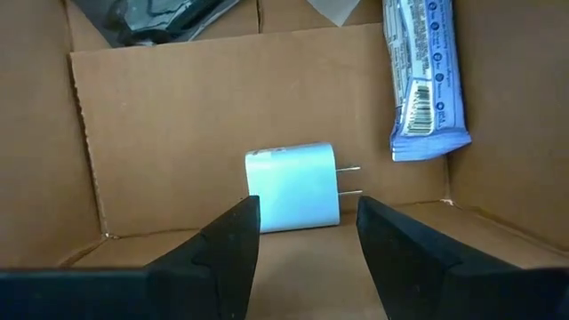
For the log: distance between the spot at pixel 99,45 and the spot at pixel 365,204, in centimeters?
Around 16.6cm.

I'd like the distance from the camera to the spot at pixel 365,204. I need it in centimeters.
9.7cm, roughly.

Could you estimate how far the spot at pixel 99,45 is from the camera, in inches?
Around 6.4in.

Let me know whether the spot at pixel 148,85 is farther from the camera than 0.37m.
no

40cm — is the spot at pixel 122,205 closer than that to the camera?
yes

